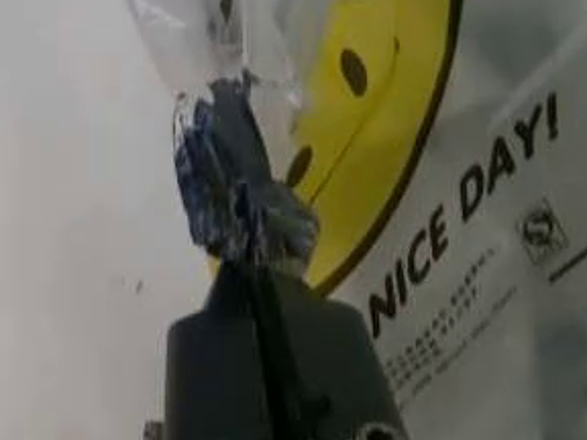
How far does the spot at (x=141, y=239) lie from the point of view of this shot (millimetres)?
484 mm.
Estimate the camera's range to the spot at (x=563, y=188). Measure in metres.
0.364 m.
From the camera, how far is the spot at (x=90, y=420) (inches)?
22.2 in.
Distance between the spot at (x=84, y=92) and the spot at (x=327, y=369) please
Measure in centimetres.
39.4 cm.
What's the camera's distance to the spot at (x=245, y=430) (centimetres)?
9.8 cm.
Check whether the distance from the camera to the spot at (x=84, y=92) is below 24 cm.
Nope.
